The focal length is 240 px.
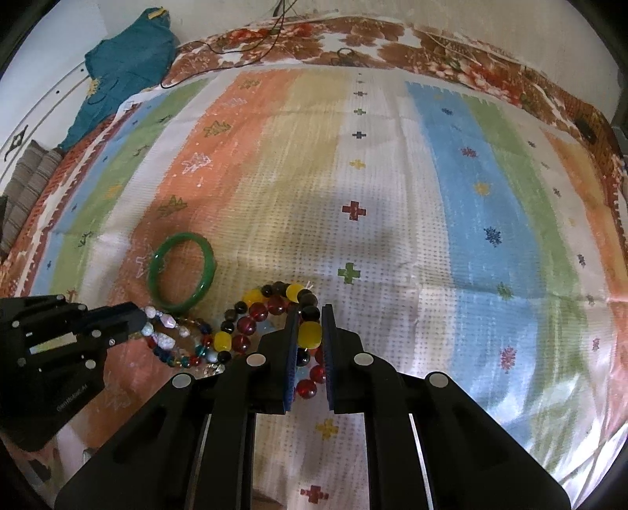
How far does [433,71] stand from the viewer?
0.365 m

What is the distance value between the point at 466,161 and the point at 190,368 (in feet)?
1.154

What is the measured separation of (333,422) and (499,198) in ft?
0.895

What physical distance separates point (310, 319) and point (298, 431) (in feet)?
0.285

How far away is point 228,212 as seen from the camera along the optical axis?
0.215 m

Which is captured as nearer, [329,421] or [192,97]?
[329,421]

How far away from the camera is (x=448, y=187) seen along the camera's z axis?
8.34 inches

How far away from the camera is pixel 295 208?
0.686 ft

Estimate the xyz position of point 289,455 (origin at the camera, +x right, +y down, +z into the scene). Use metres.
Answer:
(-0.017, 0.137, 0.124)

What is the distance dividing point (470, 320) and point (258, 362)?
162 mm

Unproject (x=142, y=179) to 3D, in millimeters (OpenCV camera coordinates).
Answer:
(-228, -103, 251)

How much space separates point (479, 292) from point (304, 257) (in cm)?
14.9

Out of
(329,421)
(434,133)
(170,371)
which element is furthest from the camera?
(434,133)

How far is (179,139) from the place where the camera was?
28.0 centimetres

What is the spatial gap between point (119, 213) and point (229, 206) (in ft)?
0.541

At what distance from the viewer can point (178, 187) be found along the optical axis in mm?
238

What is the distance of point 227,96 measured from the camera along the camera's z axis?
32.3 cm

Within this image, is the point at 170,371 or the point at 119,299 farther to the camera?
the point at 119,299

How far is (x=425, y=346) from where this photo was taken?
5.91 inches

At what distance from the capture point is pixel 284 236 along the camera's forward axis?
0.197 meters

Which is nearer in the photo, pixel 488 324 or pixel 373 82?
pixel 488 324

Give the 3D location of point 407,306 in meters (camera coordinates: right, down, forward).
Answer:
(0.068, 0.036, 0.164)

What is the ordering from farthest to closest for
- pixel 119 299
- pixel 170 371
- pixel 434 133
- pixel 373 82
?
pixel 373 82, pixel 434 133, pixel 119 299, pixel 170 371
